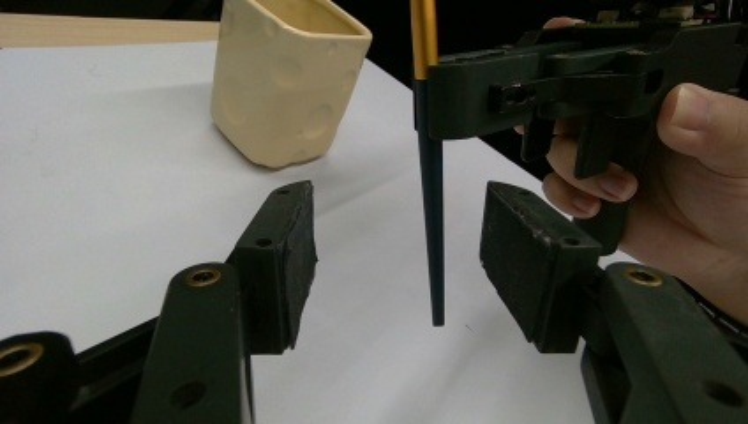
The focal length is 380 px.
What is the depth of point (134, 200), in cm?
22.8
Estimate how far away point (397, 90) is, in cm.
50.5
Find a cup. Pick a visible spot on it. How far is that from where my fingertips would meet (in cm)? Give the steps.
Where the fingertips would meet: pixel (406, 237), depth ~ 11.4 cm
Cup: pixel (295, 43), depth ~ 22.6 cm
Ahead = object depth - fingertip depth = 22.6 - 11.4 = 11.2 cm
Right of the fingertips ~ -5.6 cm
Down from the fingertips ~ -10.8 cm
Total distance = sqrt(ahead**2 + right**2 + down**2) = sqrt(11.2**2 + (-5.6)**2 + (-10.8)**2) = 16.5 cm
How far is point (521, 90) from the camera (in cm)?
12.5
